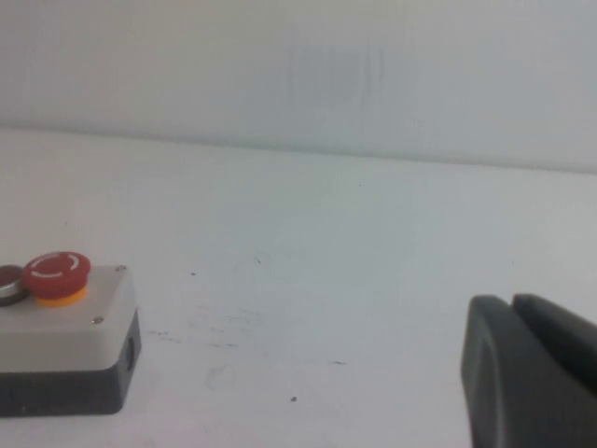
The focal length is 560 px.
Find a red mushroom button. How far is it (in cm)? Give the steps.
Pixel: (58, 276)
Opposite edges: (56, 252), (56, 306)
Span in the image = 306 - 252 = 54 px
True span: about 3.4 cm
Depth = focal length * true span / span in the image = 560 * 3.4 / 54 = 35.3 cm
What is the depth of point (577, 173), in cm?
67.0
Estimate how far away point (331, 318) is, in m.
0.422
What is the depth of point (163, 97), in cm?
71.0
